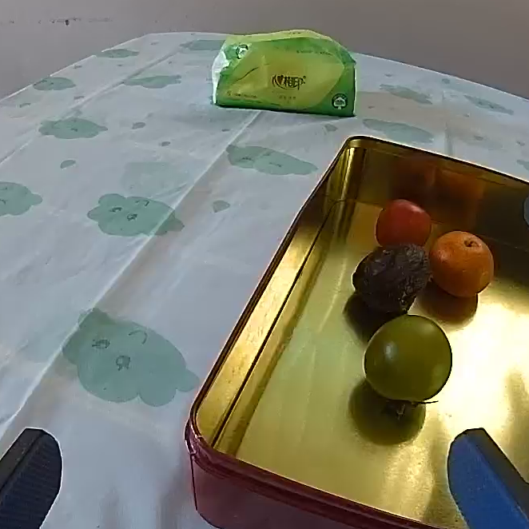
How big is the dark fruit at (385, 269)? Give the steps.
Real size ≈ 3.3 cm
Opposite edges: (366, 255), (418, 294)
Apparent size = √((418 − 366)² + (294 − 255)²) = 65 px
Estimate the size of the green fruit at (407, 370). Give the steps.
Real size ≈ 3.6 cm
Opposite edges: (407, 315), (407, 402)
Apparent size = 402 − 315 = 87 px
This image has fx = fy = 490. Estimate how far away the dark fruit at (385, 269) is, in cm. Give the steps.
Distance = focal length × real size ÷ apparent size = 490 × 3.3 ÷ 65 = 24.9 cm
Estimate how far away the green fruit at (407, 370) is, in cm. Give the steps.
Distance = focal length × real size ÷ apparent size = 490 × 3.6 ÷ 87 = 20.3 cm
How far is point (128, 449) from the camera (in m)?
0.180
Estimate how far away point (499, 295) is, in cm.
26.2
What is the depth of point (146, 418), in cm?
19.2
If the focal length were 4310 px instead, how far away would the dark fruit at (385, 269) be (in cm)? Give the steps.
Distance = focal length × real size ÷ apparent size = 4310 × 3.3 ÷ 65 = 218.8 cm
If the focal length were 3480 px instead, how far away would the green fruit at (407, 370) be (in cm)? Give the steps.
Distance = focal length × real size ÷ apparent size = 3480 × 3.6 ÷ 87 = 144.0 cm
